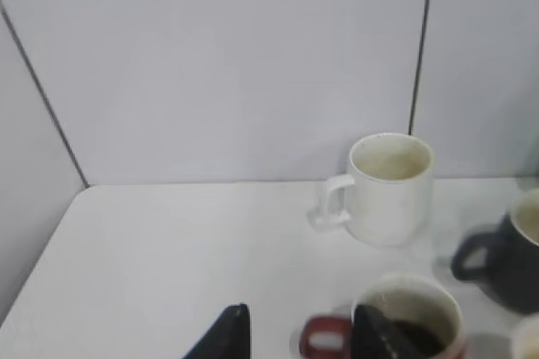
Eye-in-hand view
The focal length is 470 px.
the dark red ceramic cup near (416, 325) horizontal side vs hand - Right
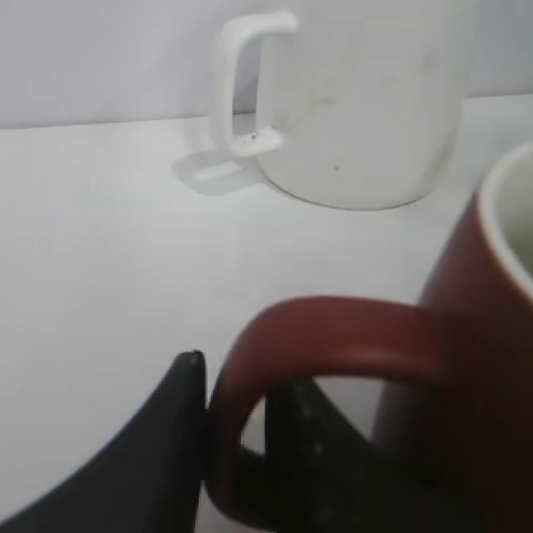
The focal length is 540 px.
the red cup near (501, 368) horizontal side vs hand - Right
